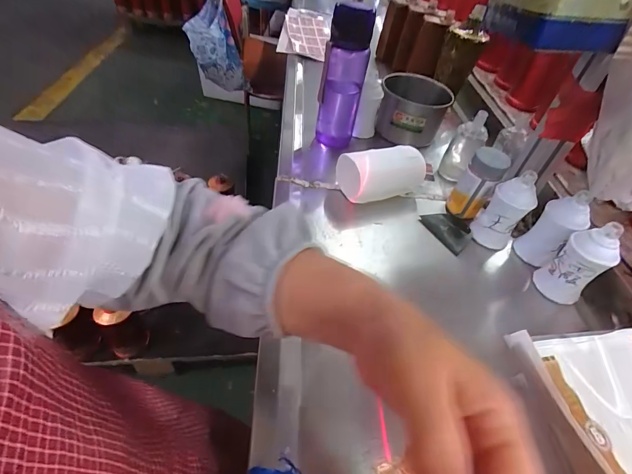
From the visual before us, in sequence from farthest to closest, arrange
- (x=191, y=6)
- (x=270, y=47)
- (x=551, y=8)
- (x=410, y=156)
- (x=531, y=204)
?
1. (x=191, y=6)
2. (x=270, y=47)
3. (x=410, y=156)
4. (x=531, y=204)
5. (x=551, y=8)

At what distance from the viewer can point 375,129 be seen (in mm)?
713

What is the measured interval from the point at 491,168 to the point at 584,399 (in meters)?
0.315

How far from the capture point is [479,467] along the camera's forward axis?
0.504 ft

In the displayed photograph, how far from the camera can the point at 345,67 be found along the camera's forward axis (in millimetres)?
584

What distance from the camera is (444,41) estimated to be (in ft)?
2.801

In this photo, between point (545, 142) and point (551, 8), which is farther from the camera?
point (545, 142)

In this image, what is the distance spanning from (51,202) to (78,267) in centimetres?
4.4

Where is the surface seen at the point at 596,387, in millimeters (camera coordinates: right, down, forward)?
(264, 142, 328)

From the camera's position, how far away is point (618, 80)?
374 millimetres

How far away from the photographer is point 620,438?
0.304 meters

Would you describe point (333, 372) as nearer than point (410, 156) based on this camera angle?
Yes

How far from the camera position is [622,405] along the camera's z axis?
1.057ft

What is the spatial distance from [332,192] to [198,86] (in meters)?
1.861

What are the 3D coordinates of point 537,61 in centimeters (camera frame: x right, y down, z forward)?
(53.3, -42.4, 84.0)

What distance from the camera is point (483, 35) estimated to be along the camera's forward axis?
2.440ft

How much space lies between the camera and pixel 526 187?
0.474 meters

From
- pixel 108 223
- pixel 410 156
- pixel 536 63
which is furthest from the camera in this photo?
pixel 536 63

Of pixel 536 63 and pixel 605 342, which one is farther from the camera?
pixel 536 63

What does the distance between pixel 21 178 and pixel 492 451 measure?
26.8cm

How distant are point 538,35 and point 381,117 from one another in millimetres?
352

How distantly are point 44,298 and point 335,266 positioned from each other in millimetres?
181

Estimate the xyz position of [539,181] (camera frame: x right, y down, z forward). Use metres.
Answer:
(0.352, -0.088, 0.547)
